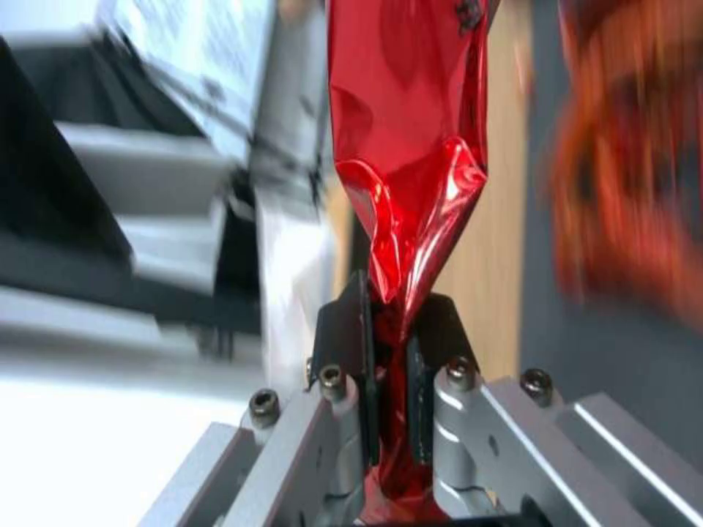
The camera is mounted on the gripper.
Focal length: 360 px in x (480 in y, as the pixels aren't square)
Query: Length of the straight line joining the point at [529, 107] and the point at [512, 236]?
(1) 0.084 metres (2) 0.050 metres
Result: 1
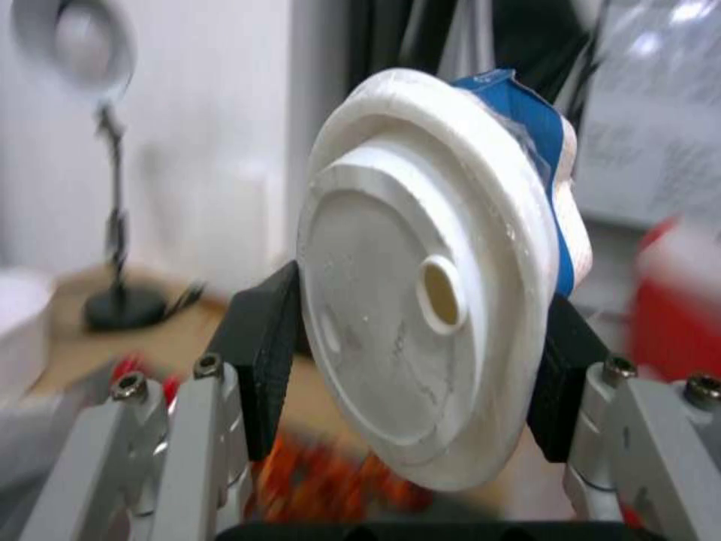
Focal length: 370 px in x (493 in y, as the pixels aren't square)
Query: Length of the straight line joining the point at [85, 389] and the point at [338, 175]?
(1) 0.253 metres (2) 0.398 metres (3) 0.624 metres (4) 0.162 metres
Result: 3
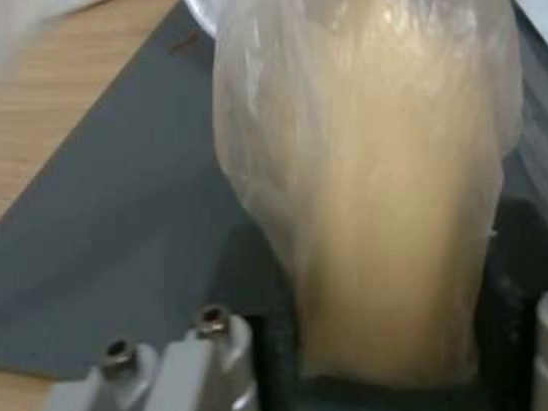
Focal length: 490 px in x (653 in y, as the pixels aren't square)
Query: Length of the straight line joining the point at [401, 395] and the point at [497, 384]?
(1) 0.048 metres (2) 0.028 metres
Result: 2
